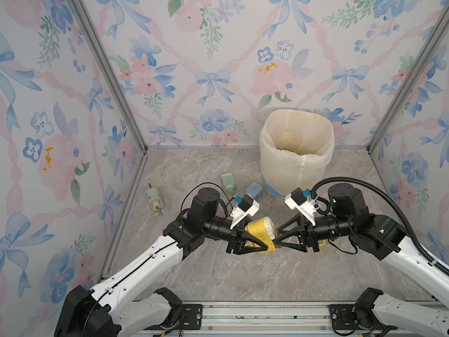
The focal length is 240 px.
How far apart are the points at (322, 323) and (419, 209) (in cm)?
58.0
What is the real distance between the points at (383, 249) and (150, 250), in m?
0.48
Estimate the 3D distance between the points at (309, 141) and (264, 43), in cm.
41.5
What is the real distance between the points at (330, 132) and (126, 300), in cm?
78.9
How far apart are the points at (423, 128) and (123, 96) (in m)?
1.22
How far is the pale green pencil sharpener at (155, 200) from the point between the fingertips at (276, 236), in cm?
53.9
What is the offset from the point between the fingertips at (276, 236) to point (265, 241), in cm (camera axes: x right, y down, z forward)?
-3.2, 0.9, -1.6
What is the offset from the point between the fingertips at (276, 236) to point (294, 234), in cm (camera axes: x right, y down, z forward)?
3.4, -2.0, -5.5
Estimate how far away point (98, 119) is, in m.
0.90
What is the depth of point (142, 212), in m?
1.00
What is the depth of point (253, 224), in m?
0.62
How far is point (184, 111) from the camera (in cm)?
109.6
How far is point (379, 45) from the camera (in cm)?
87.9
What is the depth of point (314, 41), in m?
0.87
